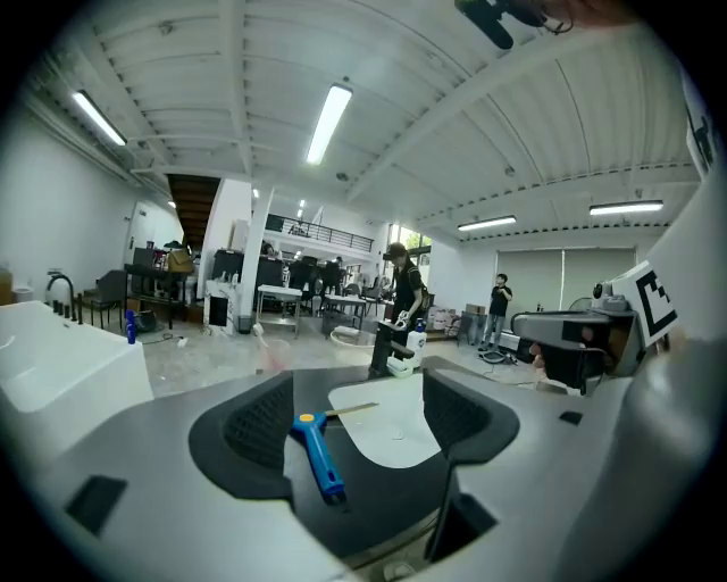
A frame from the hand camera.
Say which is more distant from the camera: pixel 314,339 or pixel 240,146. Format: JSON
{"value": "pixel 314,339"}
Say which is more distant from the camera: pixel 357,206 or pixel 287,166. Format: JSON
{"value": "pixel 357,206"}
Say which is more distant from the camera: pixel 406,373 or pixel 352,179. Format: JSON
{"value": "pixel 352,179"}
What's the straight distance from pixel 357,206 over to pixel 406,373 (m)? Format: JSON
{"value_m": 3.89}
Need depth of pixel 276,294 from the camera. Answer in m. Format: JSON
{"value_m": 2.96}
